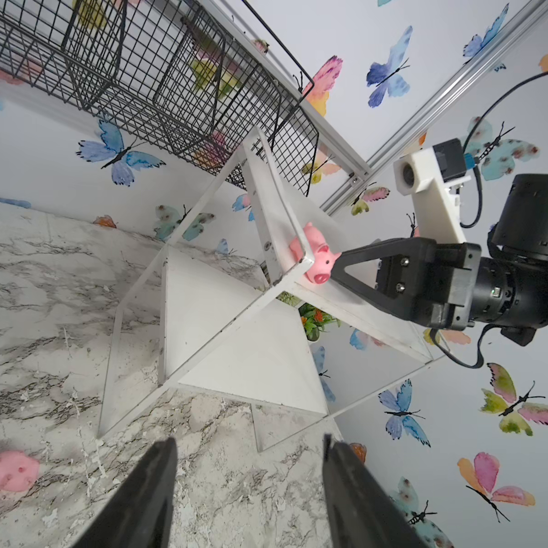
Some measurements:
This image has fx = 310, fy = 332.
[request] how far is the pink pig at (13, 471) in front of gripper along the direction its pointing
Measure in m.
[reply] 0.128m.
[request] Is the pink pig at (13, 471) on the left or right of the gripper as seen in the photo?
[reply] Left.
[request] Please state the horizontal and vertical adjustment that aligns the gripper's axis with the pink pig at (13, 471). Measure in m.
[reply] Left 0.231m; down 0.206m.
